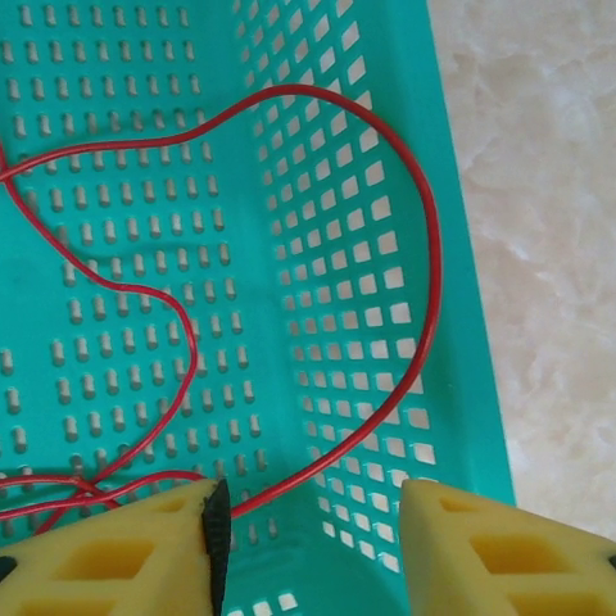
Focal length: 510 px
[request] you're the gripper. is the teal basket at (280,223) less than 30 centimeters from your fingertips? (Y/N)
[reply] Y
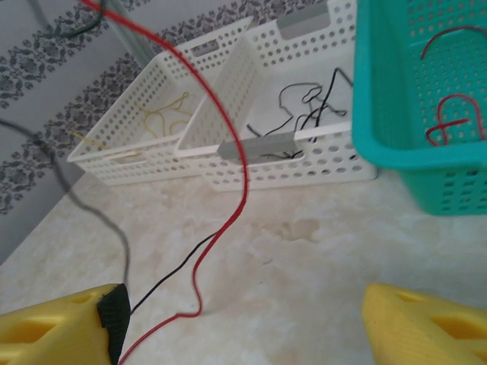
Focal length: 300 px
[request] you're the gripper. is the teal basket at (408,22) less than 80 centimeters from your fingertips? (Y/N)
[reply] Y
